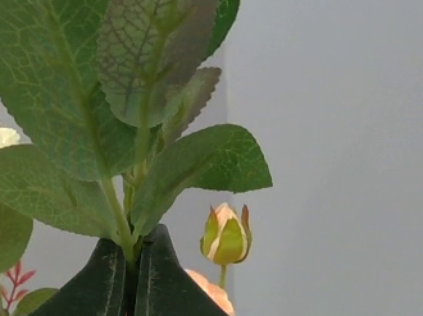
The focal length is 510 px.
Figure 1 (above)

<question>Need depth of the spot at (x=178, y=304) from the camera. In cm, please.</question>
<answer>8.7 cm</answer>
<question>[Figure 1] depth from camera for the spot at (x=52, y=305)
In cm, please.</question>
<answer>8.5 cm</answer>
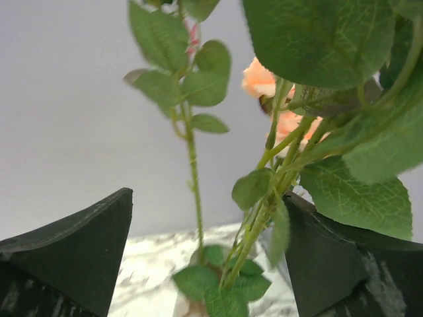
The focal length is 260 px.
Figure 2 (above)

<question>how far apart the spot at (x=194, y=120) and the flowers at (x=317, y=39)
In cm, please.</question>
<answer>14.6 cm</answer>
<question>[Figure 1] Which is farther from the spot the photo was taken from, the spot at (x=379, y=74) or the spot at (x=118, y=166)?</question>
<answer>The spot at (x=379, y=74)</answer>
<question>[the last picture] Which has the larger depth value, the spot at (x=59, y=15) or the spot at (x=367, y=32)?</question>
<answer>The spot at (x=59, y=15)</answer>
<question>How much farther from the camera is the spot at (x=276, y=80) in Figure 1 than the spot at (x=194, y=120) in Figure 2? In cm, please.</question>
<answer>28.6 cm</answer>
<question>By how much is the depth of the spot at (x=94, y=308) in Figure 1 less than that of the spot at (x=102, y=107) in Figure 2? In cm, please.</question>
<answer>33.8 cm</answer>
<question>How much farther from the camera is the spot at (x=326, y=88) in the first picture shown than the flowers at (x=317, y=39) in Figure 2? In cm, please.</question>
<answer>37.5 cm</answer>
